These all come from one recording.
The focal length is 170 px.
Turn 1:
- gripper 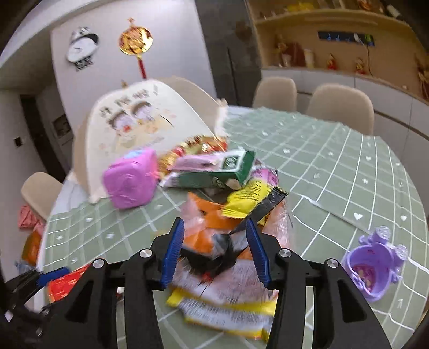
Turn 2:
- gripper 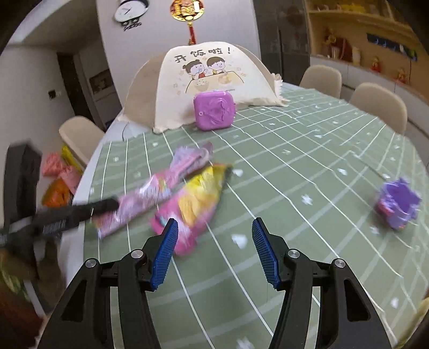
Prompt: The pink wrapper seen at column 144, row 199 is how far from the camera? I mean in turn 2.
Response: 21 centimetres.

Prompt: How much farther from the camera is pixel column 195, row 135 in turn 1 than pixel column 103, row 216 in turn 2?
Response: 23 centimetres.

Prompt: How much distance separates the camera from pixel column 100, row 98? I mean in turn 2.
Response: 288 centimetres.

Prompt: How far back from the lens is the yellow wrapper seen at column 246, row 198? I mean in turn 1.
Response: 18 centimetres.

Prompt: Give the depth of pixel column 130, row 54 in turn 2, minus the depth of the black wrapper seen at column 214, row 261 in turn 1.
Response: 109 centimetres.

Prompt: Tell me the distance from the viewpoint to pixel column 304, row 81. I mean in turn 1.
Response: 93 centimetres.

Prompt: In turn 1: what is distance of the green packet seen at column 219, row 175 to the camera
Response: 23 centimetres.

